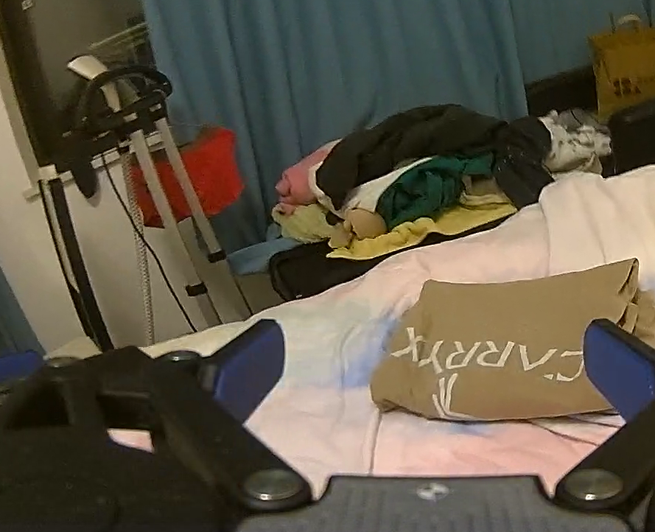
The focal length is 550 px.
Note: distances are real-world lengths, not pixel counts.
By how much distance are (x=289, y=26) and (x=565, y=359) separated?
4.747 ft

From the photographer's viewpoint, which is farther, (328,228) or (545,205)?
(328,228)

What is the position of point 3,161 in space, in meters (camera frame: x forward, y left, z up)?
(1.804, 1.262, 0.349)

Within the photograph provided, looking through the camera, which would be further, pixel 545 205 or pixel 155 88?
pixel 155 88

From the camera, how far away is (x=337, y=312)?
0.71m

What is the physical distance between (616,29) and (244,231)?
56.97 inches

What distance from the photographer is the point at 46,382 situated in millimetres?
86

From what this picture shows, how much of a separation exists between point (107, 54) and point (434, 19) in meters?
1.17

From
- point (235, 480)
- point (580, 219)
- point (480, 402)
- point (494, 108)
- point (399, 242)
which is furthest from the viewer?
point (494, 108)

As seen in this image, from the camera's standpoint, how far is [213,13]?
1.52 m

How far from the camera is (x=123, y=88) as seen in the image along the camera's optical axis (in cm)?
126.9

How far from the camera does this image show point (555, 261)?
620mm

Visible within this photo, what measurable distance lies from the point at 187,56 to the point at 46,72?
0.69 meters

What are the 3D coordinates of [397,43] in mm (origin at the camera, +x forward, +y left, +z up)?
(1592, -203, 690)

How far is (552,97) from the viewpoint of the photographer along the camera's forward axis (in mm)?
1645

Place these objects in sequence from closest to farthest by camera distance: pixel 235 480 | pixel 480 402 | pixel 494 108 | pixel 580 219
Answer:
pixel 235 480
pixel 480 402
pixel 580 219
pixel 494 108

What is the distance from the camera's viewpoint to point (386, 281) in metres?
0.73

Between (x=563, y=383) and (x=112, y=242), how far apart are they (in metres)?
1.74

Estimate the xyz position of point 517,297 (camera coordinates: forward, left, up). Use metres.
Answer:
(0.534, -0.192, -0.034)

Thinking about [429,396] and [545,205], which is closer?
[429,396]

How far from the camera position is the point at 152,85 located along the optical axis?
1339 mm

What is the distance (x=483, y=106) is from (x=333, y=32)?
542 millimetres

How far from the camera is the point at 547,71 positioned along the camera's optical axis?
5.372 ft
